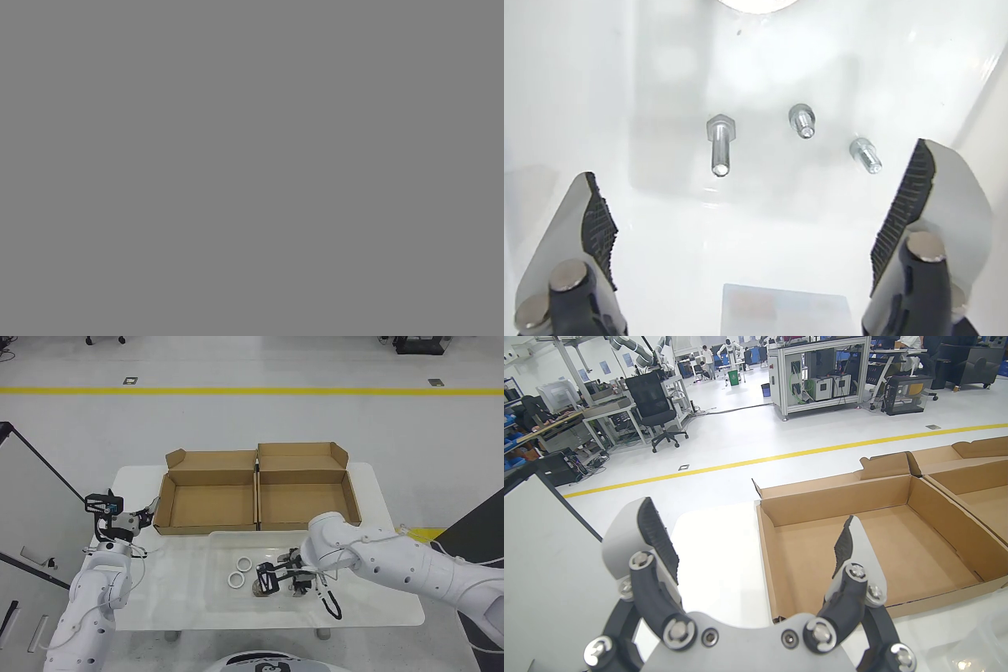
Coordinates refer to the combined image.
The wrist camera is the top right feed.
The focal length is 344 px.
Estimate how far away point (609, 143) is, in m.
0.17
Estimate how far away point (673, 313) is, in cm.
24.4
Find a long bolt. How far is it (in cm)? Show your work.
Pixel: (720, 144)
Edge pixels: (721, 115), (721, 177)
Size in pixels = 177 - 115 = 62 px
Actual size ≈ 3.1 cm
Distance = focal length × actual size / size in pixels = 344 × 3.1 / 62 = 17.2 cm
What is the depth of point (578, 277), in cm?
7.9
